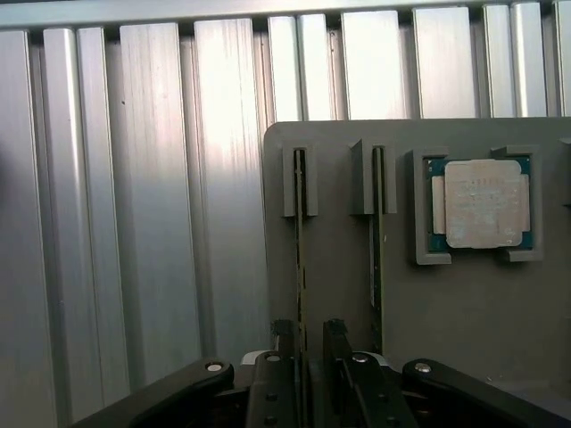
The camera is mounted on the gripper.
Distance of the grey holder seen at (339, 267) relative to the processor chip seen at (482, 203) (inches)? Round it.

3 inches

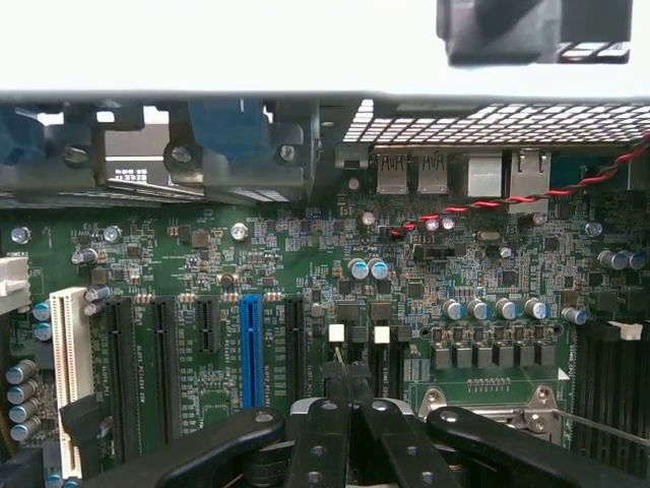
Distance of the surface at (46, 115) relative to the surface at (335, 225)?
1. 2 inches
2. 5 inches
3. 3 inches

2

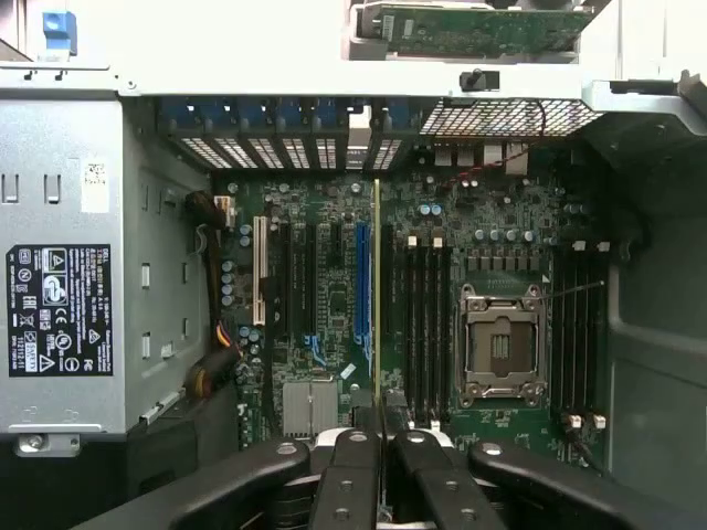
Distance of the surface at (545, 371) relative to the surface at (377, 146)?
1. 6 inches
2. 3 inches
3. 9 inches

3

